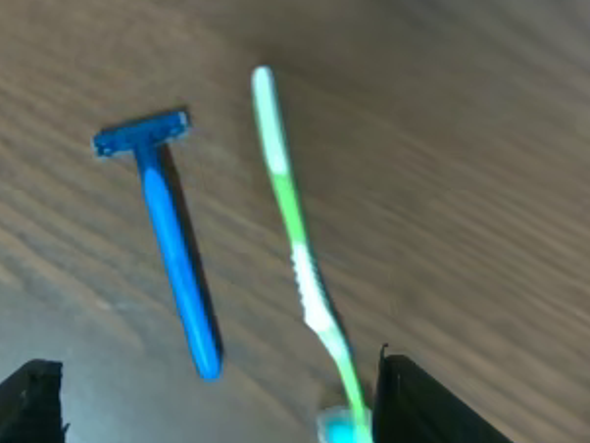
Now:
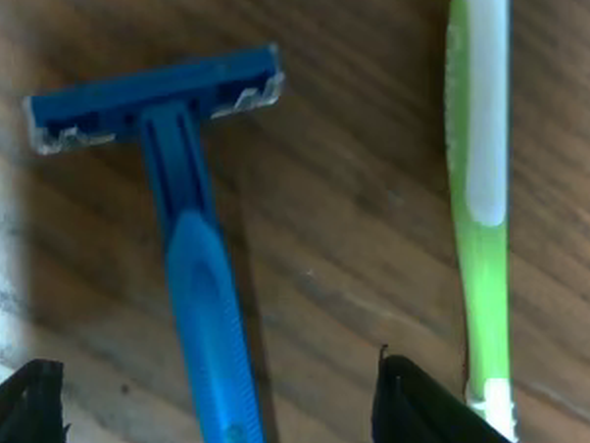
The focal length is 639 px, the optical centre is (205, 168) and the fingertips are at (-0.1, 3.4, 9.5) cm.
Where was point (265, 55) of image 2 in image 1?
[176, 114]
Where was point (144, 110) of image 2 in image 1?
[132, 137]
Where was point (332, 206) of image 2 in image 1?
[217, 179]
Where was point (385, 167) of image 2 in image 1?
[239, 161]
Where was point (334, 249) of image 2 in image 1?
[222, 197]
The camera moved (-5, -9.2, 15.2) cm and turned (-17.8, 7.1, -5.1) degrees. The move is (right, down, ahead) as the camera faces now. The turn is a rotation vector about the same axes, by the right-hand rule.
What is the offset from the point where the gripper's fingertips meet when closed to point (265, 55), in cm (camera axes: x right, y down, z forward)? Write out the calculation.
In image 1: (176, 114)
Lens distortion: small
Without the rotation = (176, 114) rotated by (17.8, -7.1, 5.1) degrees = (104, -107)
Parallax in y = -107 - 55 = -162 px
Pixels from centre = -107 - 168 = -275 px
Depth = (focal length · move down - pixels from centre · move ahead) / parallax = (639 · (-9.2) - (-275) · 15.2) / (-162) = (-5878.8 - (-4180)) / (-162) = -1698.8 / (-162) = 10.5 cm
Right of the camera = (x - centre x) · depth / focal length = (265 - 205) · 10.5 / 639 = 1.0 cm
Down from the camera = (y - centre y) · depth / focal length = (55 - 168) · 10.5 / 639 = -1.9 cm
From the fingertips = (right, down, depth) - fingertips = (1.0, -1.9, 10.5) - (-0.1, 3.4, 9.5) = (1.1, -5.3, 1.0) cm
Between the fingers? no
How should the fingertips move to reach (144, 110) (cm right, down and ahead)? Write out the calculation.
In image 1: (132, 137)
Lens distortion: small
Without the rotation = (132, 137) rotated by (17.8, -7.1, 5.1) degrees = (54, -86)
Parallax in y = -86 - 110 = -196 px
Pixels from centre = -86 - 168 = -254 px
Depth = (focal length · move down - pixels from centre · move ahead) / parallax = (639 · (-9.2) - (-254) · 15.2) / (-196) = (-5878.8 - (-3860.8)) / (-196) = -2018 / (-196) = 10.3 cm
Right of the camera = (x - centre x) · depth / focal length = (144 - 205) · 10.3 / 639 = -1.0 cm
Down from the camera = (y - centre y) · depth / focal length = (110 - 168) · 10.3 / 639 = -0.9 cm
From the fingertips = (right, down, depth) - fingertips = (-1.0, -0.9, 10.3) - (-0.1, 3.4, 9.5) = (-0.9, -4.3, 0.8) cm
Between the fingers? no
